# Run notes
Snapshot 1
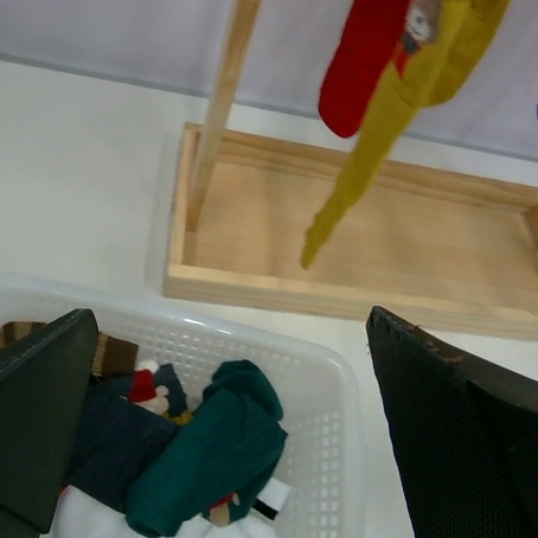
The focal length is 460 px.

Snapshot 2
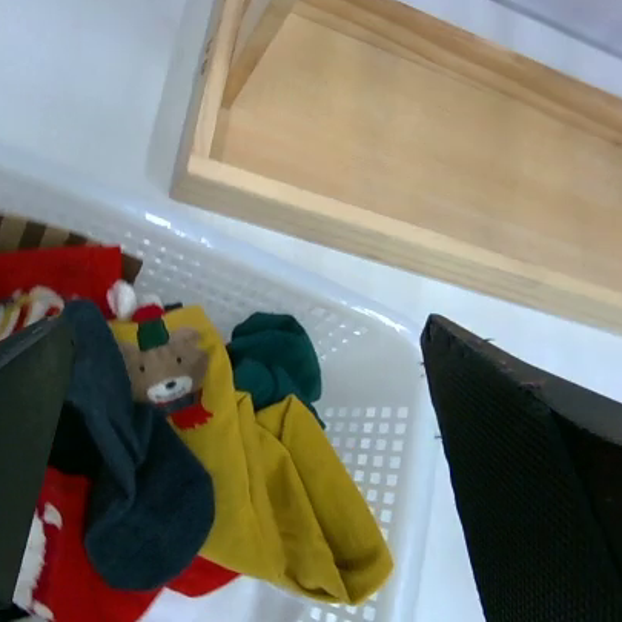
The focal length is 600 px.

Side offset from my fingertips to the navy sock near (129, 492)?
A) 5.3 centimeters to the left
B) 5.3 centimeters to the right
A

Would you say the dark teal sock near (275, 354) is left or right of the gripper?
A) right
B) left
A

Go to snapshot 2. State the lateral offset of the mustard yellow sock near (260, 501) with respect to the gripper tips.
1.1 centimeters to the right.

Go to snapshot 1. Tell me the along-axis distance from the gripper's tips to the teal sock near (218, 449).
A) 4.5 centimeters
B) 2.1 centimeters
A

